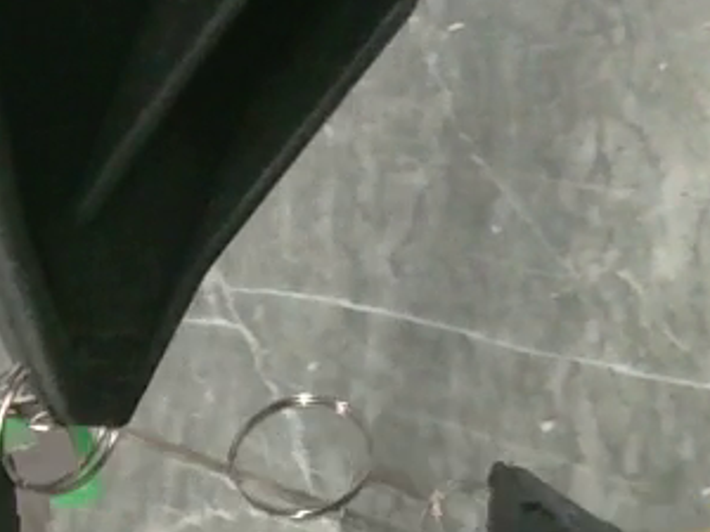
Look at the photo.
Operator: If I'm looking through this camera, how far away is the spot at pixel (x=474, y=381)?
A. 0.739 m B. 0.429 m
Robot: B
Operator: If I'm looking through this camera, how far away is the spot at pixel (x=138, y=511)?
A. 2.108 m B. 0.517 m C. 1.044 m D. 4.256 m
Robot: B
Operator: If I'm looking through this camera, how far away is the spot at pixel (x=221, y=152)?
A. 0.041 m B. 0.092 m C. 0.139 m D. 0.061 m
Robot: C
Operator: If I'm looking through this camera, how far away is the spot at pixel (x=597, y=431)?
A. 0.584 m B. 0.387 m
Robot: B
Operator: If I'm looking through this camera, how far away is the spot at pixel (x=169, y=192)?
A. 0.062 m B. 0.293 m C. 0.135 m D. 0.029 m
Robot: C
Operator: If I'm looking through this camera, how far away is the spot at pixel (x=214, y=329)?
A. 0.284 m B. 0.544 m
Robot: B
